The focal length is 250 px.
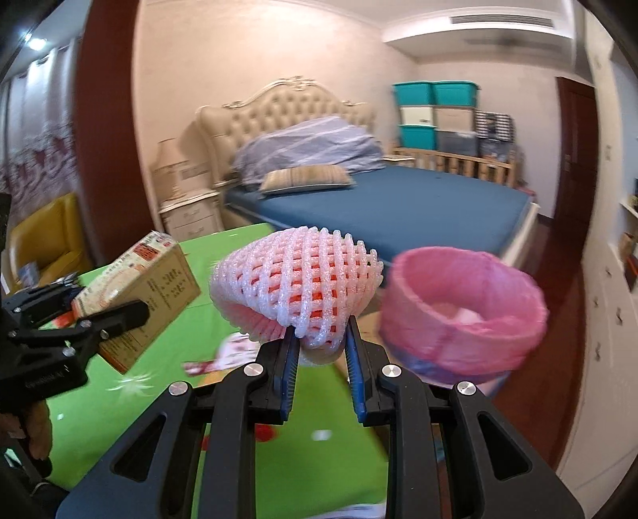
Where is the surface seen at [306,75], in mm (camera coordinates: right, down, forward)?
(-160, -1996, 2050)

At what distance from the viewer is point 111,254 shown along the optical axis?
0.714 meters

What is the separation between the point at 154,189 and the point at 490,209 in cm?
230.3

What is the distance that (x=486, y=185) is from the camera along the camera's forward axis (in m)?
1.496

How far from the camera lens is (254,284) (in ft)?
0.333

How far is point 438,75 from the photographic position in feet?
9.145

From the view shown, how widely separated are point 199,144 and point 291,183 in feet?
3.628

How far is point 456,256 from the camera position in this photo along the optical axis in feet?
1.236

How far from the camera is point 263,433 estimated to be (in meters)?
0.172

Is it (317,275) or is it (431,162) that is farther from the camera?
(431,162)

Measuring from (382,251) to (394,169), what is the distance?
1.627m

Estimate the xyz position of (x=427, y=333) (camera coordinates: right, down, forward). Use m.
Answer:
(0.114, 0.075, 0.238)

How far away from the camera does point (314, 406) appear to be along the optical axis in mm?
194

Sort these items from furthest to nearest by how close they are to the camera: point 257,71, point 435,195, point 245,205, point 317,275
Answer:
point 257,71, point 245,205, point 435,195, point 317,275

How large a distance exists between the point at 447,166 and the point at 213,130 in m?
2.669

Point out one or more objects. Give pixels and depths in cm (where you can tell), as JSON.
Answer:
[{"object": "pink bag", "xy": [463, 308], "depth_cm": 39.5}, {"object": "pink foam fruit net", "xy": [297, 288]}]

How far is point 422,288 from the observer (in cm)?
39.1

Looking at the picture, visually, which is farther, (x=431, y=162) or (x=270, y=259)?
(x=431, y=162)
